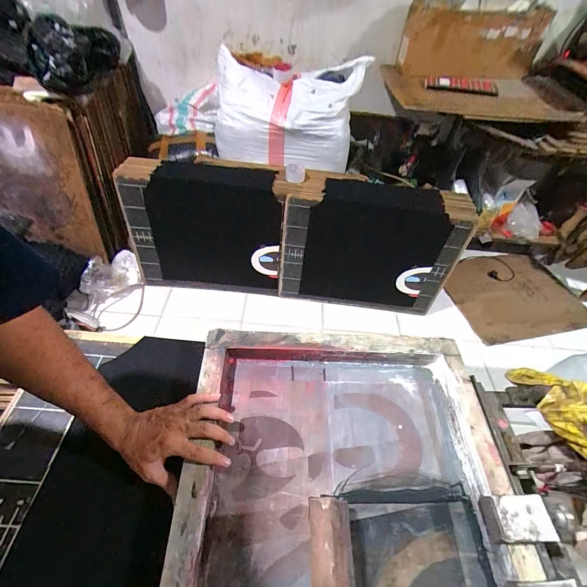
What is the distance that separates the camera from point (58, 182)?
1373 mm

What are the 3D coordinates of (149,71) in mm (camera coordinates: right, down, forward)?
(-847, -1311, 1829)

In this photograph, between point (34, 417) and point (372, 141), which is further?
point (372, 141)

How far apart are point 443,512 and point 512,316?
1.709 meters

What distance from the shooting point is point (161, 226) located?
1472mm

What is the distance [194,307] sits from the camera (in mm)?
1673

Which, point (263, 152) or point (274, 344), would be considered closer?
point (274, 344)

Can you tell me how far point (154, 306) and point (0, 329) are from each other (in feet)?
4.433

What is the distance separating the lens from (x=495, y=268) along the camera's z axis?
6.693 feet

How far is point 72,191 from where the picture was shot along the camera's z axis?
140.2cm

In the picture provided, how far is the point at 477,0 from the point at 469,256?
136.8cm

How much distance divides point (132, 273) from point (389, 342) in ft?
4.878

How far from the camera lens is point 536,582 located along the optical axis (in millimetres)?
381

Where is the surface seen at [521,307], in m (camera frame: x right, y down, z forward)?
(1.367, 0.082, 1.857)

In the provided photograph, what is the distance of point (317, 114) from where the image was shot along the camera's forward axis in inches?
49.76

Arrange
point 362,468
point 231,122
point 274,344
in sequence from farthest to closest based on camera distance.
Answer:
point 231,122, point 274,344, point 362,468

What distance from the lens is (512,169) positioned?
5.651 feet

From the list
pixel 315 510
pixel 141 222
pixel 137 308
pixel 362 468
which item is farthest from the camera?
pixel 137 308

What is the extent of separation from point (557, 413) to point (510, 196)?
1.873m

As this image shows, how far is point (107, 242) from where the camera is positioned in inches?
66.47

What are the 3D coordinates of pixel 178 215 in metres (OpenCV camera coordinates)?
(-0.532, -0.360, 1.432)

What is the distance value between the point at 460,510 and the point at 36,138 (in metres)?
1.813

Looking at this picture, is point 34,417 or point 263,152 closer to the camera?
point 34,417
